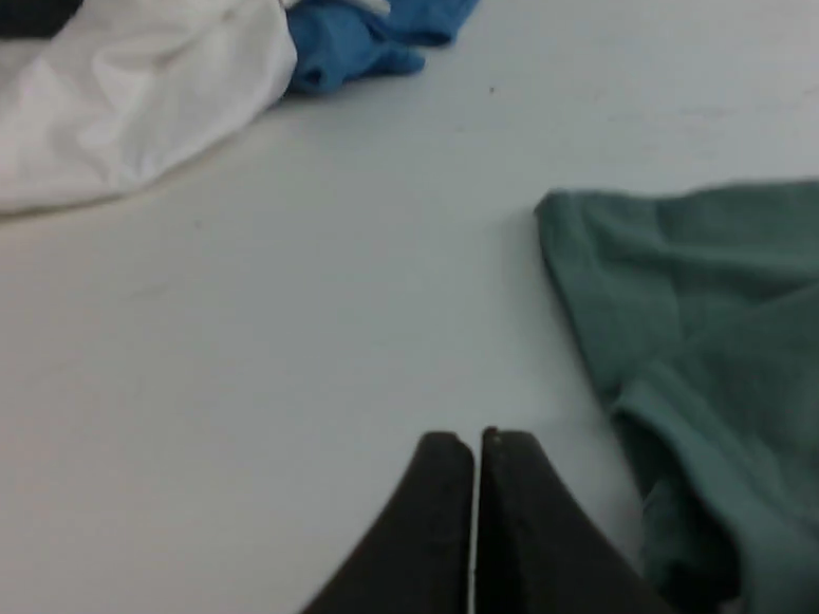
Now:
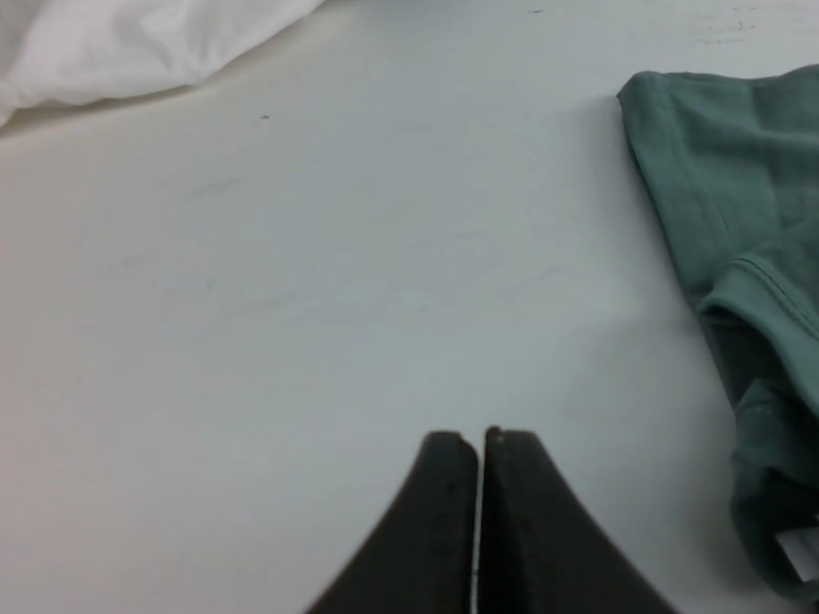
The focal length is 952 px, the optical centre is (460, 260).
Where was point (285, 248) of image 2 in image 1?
[216, 355]
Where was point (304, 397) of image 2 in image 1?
[233, 503]
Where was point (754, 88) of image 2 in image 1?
[657, 205]
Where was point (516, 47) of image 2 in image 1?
[440, 162]
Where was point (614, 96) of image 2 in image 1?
[531, 211]
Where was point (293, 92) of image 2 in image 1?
[226, 202]
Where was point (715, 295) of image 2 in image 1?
[622, 401]
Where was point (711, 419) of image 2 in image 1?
[623, 518]
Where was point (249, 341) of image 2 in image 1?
[179, 448]
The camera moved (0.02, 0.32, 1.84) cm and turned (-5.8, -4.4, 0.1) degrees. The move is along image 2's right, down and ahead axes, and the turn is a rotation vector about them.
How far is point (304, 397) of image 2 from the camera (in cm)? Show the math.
In image 1: (233, 503)
Lens distortion: small
Corrected for the turn = (233, 503) rotated by (5.8, 4.4, -0.1) degrees = (313, 400)
Shift in x = 313 - 304 = 9 px, too small to triangulate
Estimated depth ~ 28.7 cm
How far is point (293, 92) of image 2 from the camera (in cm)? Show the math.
In image 1: (226, 202)
Lens distortion: small
Corrected for the turn = (226, 202) rotated by (5.8, 4.4, -0.1) degrees = (300, 106)
Shift in y = 106 - 92 = 14 px
Pixels from centre = 106 - 260 = -154 px
Depth = (focal length * move down - pixels from centre * move ahead) / shift = (952 * 0.32 - (-154) * 1.84) / 14 = (304.64 - (-283.36)) / 14 = 588 / 14 = 42.0 cm
